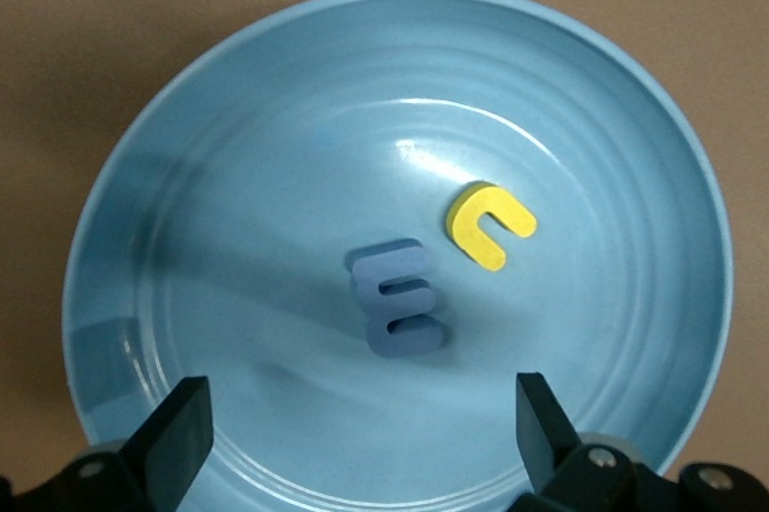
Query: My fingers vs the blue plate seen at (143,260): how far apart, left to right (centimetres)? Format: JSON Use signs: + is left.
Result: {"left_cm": 6.4}
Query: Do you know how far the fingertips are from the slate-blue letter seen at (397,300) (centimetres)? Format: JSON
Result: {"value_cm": 2.8}
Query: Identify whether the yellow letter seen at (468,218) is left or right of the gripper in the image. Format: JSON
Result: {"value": "right"}
